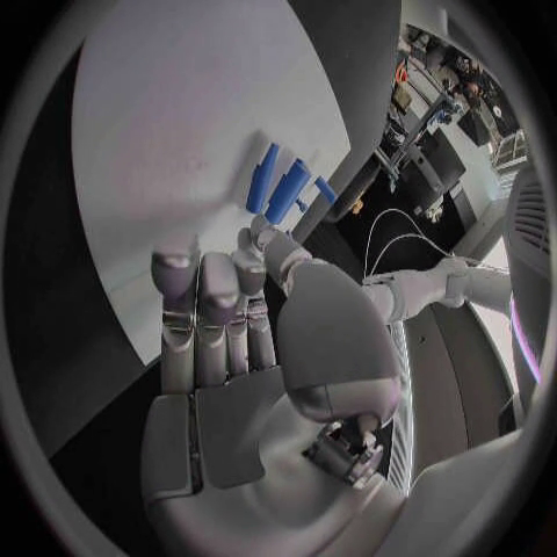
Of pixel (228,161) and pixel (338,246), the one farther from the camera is pixel (338,246).
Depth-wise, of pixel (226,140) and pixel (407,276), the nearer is pixel (226,140).
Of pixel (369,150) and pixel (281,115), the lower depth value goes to pixel (281,115).
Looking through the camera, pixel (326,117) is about 13 cm away.
